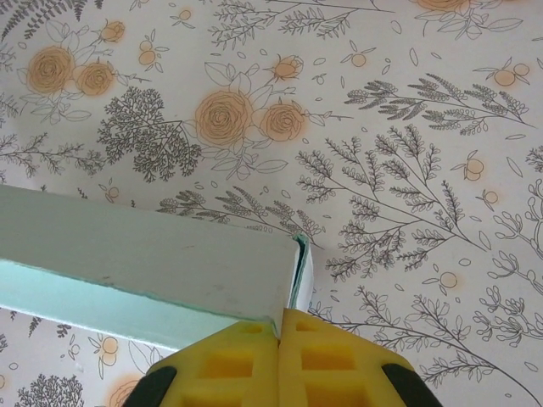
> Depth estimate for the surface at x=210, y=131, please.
22.5 cm
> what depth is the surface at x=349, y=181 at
20.6 cm
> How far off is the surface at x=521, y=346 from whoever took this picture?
17.8 cm
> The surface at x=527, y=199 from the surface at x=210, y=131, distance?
19.9 cm
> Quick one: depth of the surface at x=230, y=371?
7.2 cm
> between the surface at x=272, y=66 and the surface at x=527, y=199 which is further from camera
The surface at x=272, y=66
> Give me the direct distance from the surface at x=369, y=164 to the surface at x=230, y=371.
16.3 cm
